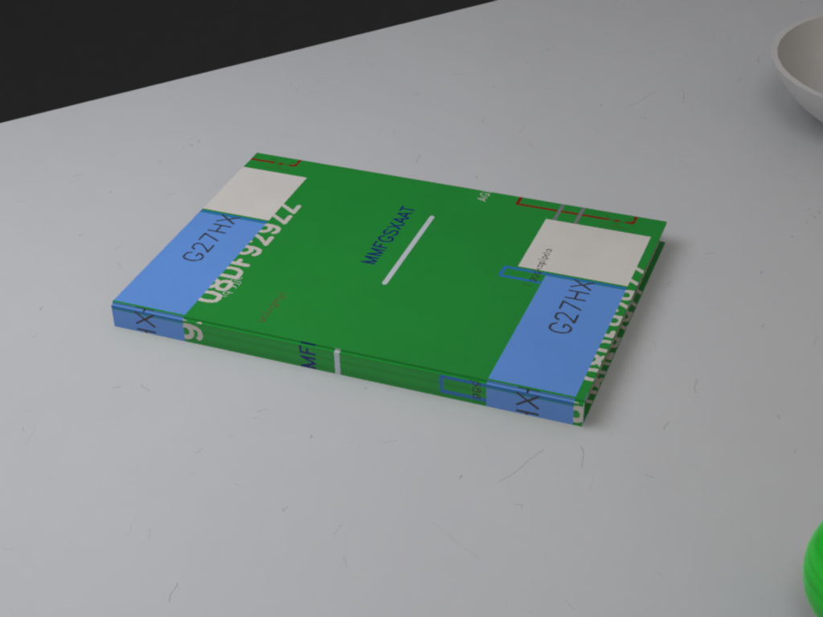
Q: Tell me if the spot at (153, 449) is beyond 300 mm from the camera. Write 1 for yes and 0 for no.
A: 1
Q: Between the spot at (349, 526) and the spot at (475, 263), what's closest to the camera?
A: spot at (349, 526)
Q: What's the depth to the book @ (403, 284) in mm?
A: 542
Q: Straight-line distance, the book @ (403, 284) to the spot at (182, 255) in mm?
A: 87
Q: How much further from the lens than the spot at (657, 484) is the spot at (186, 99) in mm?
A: 234
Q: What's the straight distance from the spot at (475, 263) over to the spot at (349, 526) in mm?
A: 139
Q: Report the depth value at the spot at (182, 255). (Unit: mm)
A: 562
